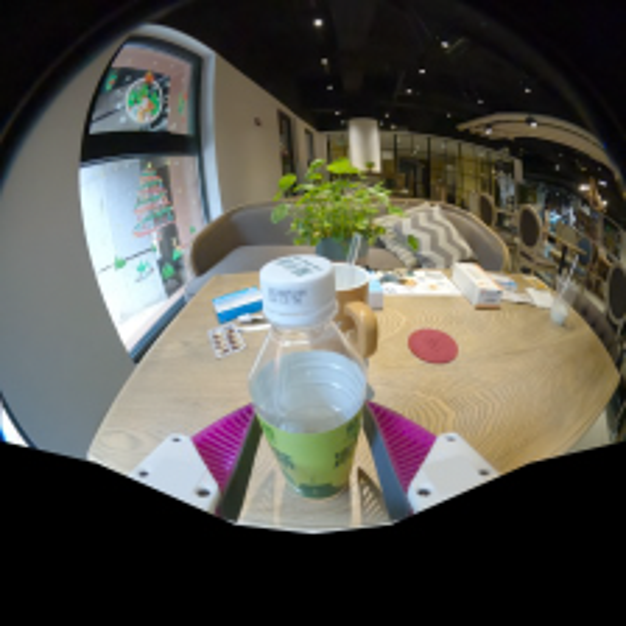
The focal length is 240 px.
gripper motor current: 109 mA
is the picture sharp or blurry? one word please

blurry

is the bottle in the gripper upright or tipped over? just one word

upright

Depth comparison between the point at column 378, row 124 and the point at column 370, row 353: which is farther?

the point at column 378, row 124

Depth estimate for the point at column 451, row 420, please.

244 mm

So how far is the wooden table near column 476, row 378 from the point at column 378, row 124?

5883 mm

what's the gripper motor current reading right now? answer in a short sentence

the gripper motor current is 109 mA.

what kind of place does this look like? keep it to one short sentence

it looks like an indoor cafe or lounge seating area.

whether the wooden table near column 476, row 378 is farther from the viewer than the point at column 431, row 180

nope

